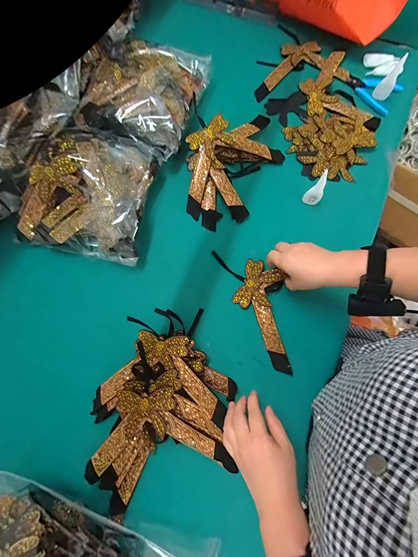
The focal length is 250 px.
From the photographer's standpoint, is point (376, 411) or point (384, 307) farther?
point (384, 307)

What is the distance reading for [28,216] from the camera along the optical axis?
1.551ft

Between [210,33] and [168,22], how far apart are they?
0.102 m

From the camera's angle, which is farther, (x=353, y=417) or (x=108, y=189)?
(x=108, y=189)

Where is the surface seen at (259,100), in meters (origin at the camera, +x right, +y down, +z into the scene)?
(0.117, -0.409, 0.578)

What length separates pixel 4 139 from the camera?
459 millimetres

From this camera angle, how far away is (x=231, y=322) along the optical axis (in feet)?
1.578

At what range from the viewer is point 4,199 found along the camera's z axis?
49.1 cm

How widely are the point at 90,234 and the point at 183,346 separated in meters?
0.262

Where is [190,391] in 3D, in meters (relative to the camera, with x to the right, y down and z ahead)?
(-0.030, 0.184, 0.410)

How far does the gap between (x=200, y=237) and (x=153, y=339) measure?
0.223 m

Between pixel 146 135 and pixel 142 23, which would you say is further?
pixel 142 23

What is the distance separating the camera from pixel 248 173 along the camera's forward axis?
548 millimetres

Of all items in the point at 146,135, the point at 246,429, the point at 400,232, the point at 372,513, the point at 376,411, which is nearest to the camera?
the point at 372,513

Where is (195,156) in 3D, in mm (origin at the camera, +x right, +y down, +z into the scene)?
(-28, -250, 516)

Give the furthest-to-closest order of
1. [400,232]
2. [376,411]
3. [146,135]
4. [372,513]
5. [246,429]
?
1. [400,232]
2. [146,135]
3. [246,429]
4. [376,411]
5. [372,513]

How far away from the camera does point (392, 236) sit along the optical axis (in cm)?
79.9

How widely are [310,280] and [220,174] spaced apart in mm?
280

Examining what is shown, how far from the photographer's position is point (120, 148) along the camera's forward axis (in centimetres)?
48.7

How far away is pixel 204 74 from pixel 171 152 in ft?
0.655

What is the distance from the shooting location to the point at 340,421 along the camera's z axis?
23.3cm

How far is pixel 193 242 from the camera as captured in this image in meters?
0.521

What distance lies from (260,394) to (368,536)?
28.7cm
